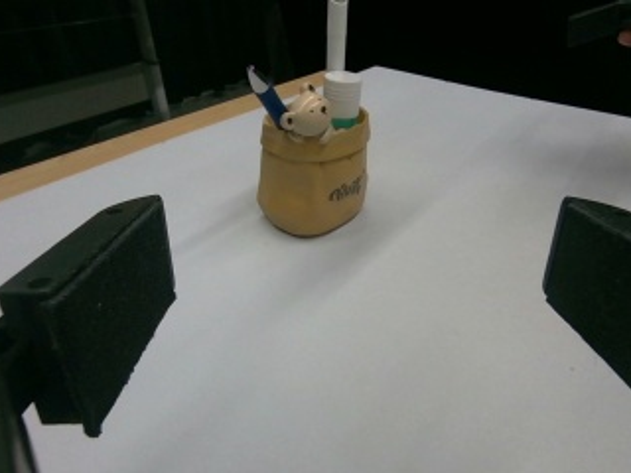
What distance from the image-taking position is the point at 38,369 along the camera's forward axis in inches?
2.44

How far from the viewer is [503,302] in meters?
0.261

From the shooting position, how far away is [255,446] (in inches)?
7.48

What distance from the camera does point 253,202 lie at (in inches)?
14.19

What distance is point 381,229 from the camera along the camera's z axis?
0.325 meters

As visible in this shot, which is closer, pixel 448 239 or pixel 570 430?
pixel 570 430

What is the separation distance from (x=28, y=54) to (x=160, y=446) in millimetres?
2016

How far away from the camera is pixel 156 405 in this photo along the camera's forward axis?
0.681ft

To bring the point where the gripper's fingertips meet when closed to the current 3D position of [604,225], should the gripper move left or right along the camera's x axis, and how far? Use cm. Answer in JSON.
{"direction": "right", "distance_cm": 4.2}

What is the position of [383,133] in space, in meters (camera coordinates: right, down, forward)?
(0.076, -0.116, 0.477)

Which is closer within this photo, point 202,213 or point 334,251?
point 334,251

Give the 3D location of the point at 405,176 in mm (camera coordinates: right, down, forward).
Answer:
(83, -56, 395)

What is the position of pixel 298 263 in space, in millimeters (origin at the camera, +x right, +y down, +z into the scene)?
(-11, 18, 294)

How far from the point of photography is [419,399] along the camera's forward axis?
0.208 m

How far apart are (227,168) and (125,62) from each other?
197.0cm

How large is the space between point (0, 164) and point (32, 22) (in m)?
0.576

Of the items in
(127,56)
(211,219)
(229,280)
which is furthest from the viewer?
(127,56)

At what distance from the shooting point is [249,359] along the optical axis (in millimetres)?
229

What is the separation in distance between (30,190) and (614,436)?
47.3 centimetres

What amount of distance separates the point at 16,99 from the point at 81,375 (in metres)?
1.793

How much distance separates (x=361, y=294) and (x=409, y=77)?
0.485 metres

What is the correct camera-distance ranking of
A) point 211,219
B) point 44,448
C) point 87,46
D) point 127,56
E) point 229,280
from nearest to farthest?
point 44,448 < point 229,280 < point 211,219 < point 87,46 < point 127,56

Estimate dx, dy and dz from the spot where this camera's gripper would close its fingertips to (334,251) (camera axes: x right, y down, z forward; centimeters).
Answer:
(0.1, 0.8, 19.3)

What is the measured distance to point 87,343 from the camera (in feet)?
0.217

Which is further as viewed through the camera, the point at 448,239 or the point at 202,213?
the point at 202,213

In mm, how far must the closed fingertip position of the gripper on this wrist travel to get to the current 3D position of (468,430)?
134

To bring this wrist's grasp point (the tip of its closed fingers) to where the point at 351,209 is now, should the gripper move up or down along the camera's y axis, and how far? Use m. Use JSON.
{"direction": "up", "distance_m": 0.022}
